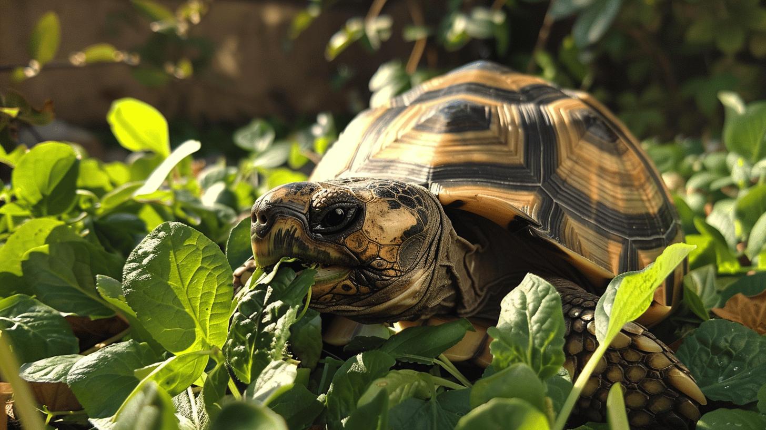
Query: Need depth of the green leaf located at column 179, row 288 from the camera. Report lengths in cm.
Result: Roughly 29.6 centimeters.
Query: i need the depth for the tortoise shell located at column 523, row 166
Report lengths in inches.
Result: Roughly 16.1 inches.
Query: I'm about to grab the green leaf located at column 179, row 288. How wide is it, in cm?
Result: Roughly 3.3 centimeters.
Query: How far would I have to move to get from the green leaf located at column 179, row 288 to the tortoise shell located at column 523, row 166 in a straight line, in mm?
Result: Roughly 173 millimeters.
